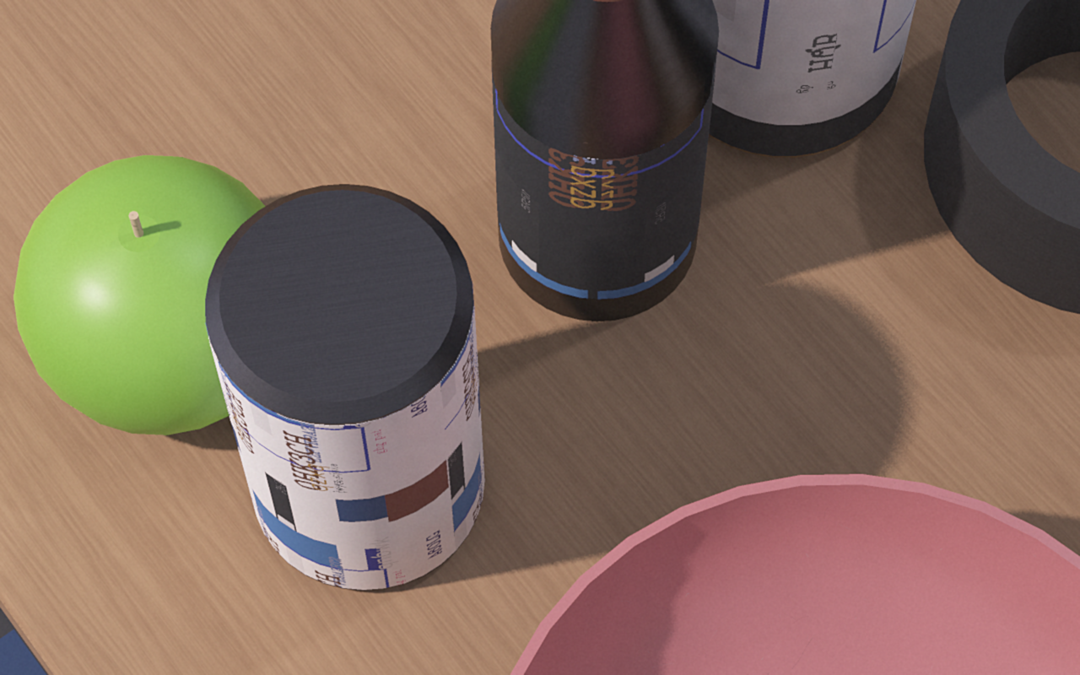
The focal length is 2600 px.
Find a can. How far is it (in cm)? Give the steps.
Location: (351, 382)
Opposite edges: (230, 417), (476, 356)
Span in pixels = sqrt((476 - 230)^2 + (417 - 356)^2) = 253 px
Actual span: about 6.4 cm
Distance from the camera = focal length * actual span / span in pixels = 2600 * 6.4 / 253 = 65.8 cm
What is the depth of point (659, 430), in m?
0.752
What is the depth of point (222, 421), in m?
0.754
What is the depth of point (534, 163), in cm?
69.6
